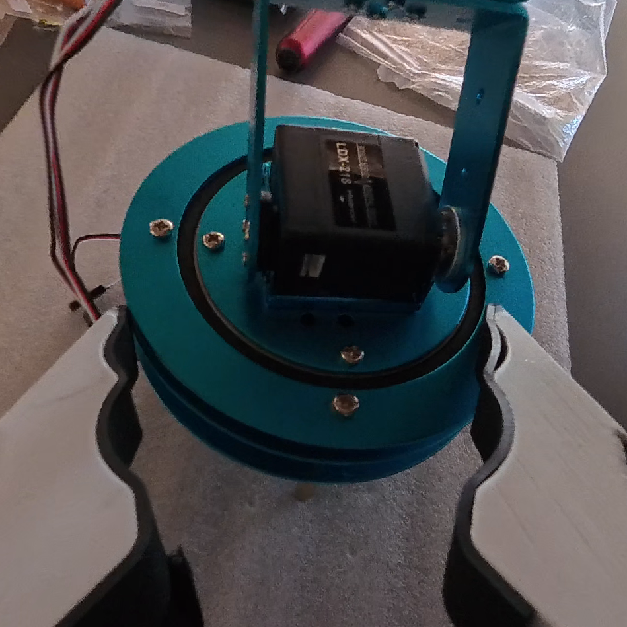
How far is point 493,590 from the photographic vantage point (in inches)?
2.57

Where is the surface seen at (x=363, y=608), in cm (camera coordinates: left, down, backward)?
(-1.6, 9.9, -16.8)

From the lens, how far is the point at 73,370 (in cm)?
10.4

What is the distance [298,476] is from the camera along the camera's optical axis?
13.1 cm

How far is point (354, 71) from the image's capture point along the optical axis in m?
0.347

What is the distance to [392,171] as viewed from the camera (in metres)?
0.137

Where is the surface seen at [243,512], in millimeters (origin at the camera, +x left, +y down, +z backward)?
(25, 70, -179)

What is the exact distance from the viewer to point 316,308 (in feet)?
0.452

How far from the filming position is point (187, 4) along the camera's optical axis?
1.155 ft

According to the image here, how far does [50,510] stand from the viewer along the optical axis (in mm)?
74

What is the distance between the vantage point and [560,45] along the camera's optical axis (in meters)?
0.410

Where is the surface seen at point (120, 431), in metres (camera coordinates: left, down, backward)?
(0.036, 0.023, -0.098)
